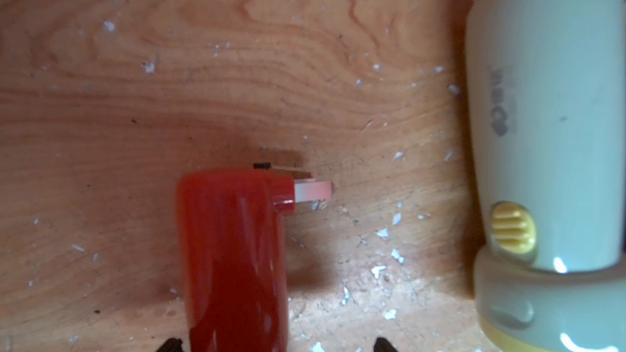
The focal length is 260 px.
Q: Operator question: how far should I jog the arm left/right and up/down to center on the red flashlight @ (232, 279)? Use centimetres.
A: 1.3 cm to the left / 3.4 cm up
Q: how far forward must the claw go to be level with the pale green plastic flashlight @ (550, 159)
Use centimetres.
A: Roughly 1.8 cm
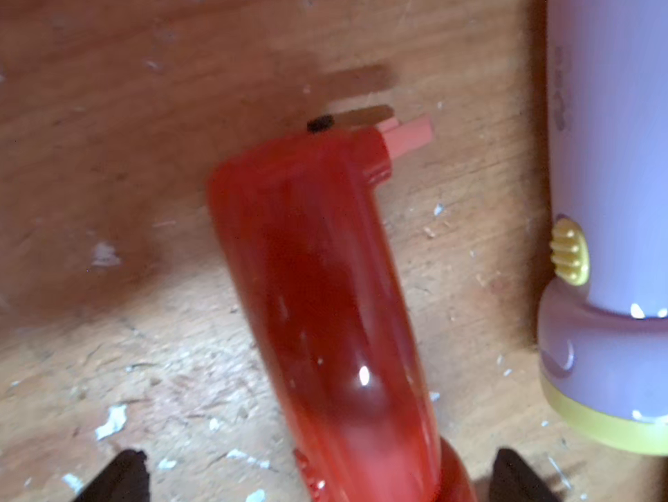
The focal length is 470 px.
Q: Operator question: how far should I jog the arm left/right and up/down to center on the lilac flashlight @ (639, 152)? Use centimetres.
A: 7.8 cm to the right / 4.8 cm up
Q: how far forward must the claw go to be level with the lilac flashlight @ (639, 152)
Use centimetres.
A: Roughly 4.4 cm
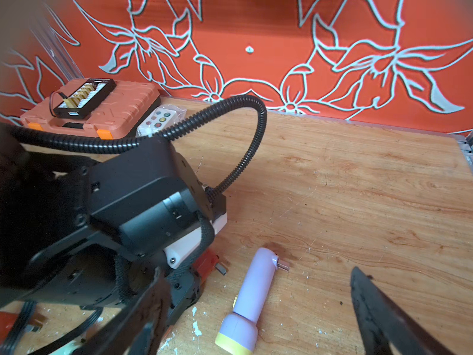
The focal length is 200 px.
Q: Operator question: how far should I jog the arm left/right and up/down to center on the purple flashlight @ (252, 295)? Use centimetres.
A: 1.1 cm to the left / 16.1 cm down
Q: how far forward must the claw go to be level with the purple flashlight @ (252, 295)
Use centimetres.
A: Roughly 10.3 cm
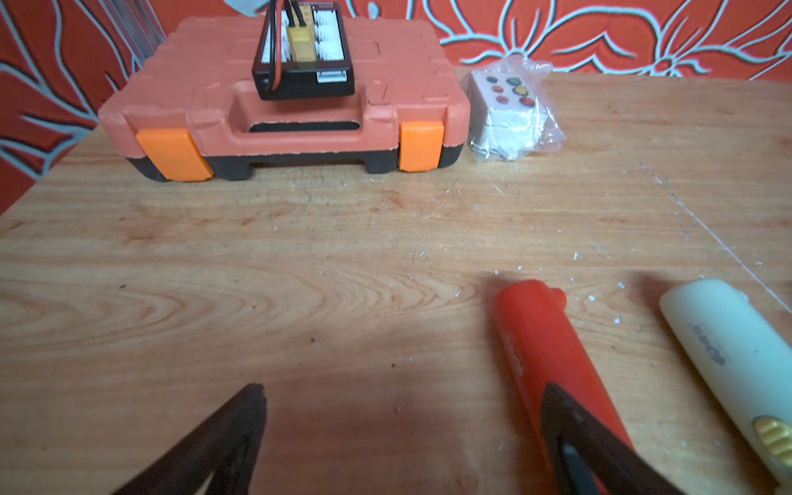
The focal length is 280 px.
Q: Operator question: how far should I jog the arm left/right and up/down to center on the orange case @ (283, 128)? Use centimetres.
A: 9.3 cm to the left / 6.2 cm up
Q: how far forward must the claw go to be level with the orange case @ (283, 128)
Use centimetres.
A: Roughly 17.1 cm
